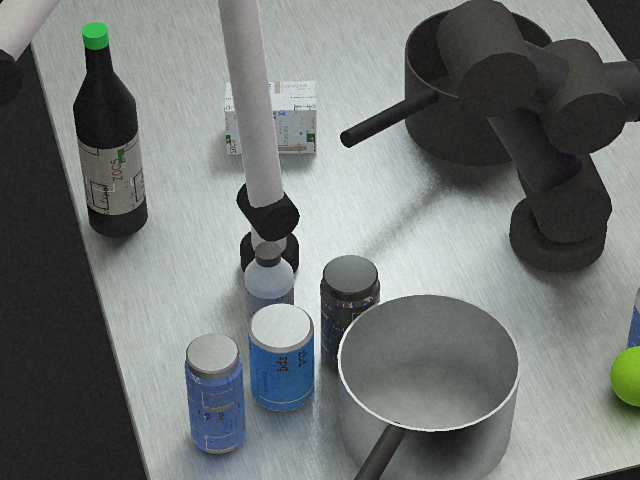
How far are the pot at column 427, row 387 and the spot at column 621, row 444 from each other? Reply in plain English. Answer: Measured point to point, the pot at column 427, row 387 and the spot at column 621, row 444 are 0.8 ft apart.
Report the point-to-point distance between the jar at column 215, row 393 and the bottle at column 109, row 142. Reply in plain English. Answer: From the jar at column 215, row 393 to the bottle at column 109, row 142 it is 1.3 ft.
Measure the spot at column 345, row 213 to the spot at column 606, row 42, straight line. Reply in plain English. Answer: The spot at column 345, row 213 and the spot at column 606, row 42 sit about 1.7 ft from each other.
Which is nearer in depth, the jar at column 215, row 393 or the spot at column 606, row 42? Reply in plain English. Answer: From the camera's viewpoint, the closer of the jar at column 215, row 393 and the spot at column 606, row 42 is the jar at column 215, row 393.
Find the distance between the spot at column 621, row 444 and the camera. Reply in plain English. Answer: The estimated depth of the spot at column 621, row 444 from the camera is 6.1 ft.
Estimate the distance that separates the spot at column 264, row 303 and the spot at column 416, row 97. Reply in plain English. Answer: Measured in 3D, the distance from the spot at column 264, row 303 to the spot at column 416, row 97 is 1.2 ft.
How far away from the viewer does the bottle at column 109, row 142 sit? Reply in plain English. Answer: The range from the camera to the bottle at column 109, row 142 is 6.5 ft.
